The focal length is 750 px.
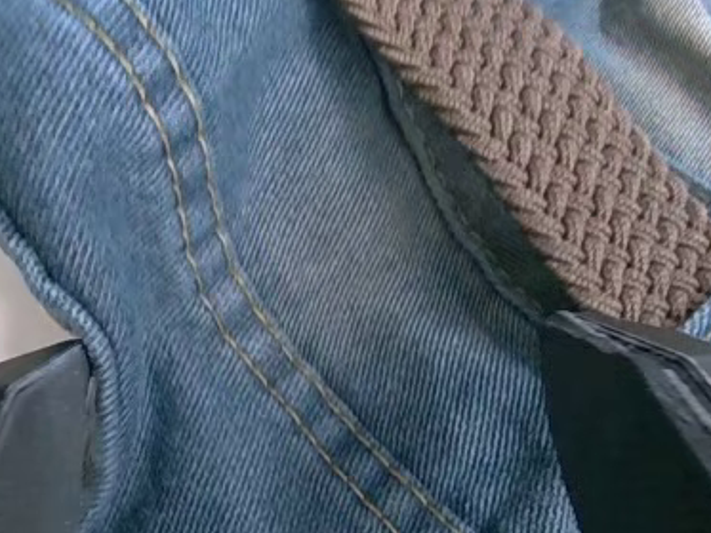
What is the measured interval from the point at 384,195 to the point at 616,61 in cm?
7.0

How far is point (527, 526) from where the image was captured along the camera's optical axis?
109mm

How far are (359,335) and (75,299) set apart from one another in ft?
0.150

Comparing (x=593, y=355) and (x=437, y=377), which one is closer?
(x=593, y=355)

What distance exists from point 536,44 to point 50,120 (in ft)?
0.274

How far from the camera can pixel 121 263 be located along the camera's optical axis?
0.100 meters

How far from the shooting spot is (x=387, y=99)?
0.445 ft

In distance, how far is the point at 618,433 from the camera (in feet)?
0.265

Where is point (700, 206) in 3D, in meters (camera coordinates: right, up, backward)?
(0.056, 0.010, -0.128)

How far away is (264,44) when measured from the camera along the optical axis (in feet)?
0.409

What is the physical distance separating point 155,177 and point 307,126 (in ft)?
0.111

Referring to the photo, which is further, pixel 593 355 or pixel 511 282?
pixel 511 282

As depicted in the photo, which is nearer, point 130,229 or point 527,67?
point 130,229

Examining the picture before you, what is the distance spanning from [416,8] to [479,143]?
27 mm

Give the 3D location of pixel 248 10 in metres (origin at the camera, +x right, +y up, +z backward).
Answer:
(-0.018, 0.042, -0.123)

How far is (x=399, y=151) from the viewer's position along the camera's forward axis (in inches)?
5.29

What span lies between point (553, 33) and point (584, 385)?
0.238 ft

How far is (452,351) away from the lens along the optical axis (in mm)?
121

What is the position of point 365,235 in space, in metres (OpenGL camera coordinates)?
(0.001, 0.005, -0.128)

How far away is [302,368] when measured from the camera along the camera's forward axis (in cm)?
11.5

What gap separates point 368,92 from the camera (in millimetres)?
135
